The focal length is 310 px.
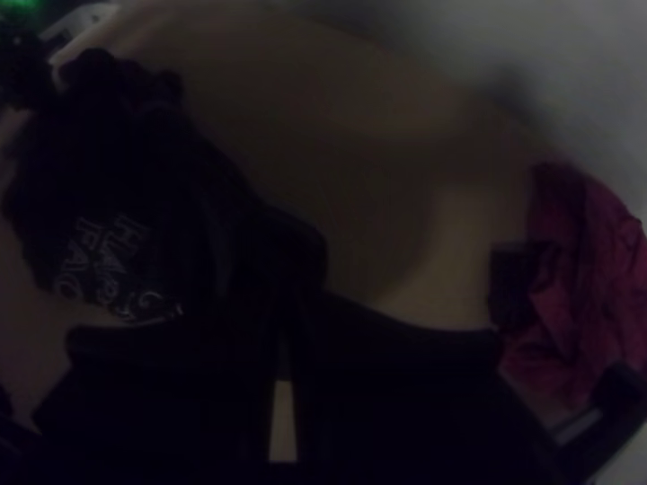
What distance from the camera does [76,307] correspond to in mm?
236

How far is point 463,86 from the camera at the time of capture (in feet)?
1.273

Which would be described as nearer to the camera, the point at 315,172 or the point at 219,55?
the point at 315,172

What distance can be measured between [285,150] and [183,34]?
356 mm

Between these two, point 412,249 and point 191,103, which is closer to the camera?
point 412,249

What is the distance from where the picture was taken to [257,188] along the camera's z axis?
301mm

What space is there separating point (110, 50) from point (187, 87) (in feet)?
0.906

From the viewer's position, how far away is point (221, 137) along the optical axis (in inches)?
12.77

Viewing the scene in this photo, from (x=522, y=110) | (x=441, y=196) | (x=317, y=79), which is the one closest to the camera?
(x=441, y=196)

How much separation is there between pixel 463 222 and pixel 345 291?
0.143 meters

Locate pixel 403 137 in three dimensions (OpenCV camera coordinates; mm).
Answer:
(95, -119, 337)

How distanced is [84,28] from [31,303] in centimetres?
96.0

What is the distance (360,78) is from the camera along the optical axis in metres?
0.377

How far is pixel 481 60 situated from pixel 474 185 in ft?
0.979

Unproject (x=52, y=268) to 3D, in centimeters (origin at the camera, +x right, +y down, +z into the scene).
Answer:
(-25.4, 3.5, 21.0)

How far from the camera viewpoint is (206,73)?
372mm

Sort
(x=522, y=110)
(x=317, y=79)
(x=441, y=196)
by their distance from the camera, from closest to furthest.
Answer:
(x=441, y=196) → (x=317, y=79) → (x=522, y=110)

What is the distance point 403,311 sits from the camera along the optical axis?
0.856 ft

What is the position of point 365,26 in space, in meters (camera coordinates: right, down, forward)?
(0.096, -0.422, 0.500)

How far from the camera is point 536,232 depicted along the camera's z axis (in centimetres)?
27.6

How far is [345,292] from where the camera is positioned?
0.871ft

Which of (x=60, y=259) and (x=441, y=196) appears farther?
(x=441, y=196)

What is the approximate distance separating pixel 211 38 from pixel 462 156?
438 mm
